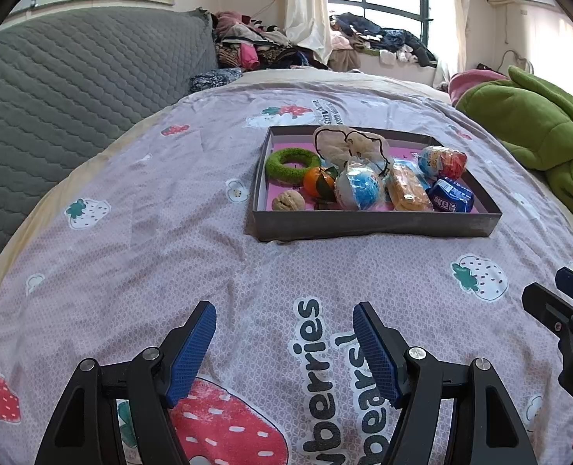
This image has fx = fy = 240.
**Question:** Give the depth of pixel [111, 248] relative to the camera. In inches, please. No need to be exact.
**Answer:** 9 in.

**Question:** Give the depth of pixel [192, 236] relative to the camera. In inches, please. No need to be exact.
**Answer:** 9 in.

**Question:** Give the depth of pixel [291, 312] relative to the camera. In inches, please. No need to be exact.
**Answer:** 7 in.

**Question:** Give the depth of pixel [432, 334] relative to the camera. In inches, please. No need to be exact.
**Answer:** 6 in.

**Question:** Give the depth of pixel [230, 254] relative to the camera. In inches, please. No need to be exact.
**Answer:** 8 in.

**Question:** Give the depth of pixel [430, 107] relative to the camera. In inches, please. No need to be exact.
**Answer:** 24 in.

